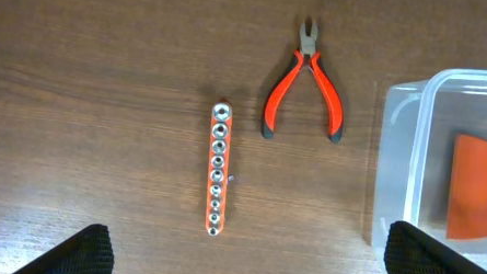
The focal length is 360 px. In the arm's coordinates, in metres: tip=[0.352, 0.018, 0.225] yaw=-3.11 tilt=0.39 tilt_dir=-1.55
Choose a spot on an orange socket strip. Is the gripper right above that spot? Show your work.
Orange socket strip: pixel (220, 135)
Going straight down, the gripper lands at: (250, 136)
Error right in the image ~ -0.026 m
Error up in the image ~ 0.003 m
Image right, in the arm's axes = (cos(yaw), sin(yaw)) = (cos(-3.11), sin(-3.11)) = (-1.000, -0.032)
Image up, in the arm's axes = (-sin(yaw), cos(yaw)) = (0.032, -1.000)
Move = error right * image right + error up * image up = -0.026 * (-1.000, -0.032) + 0.003 * (0.032, -1.000) = (0.026, -0.002) m
Target = tip + move = (0.352, 0.018) + (0.026, -0.002) = (0.378, 0.016) m
Length of the move = sqrt(0.026**2 + (-0.002)**2) = 0.026 m
Lined up (within 0.02 m)? 0.026 >= 0.02, so no
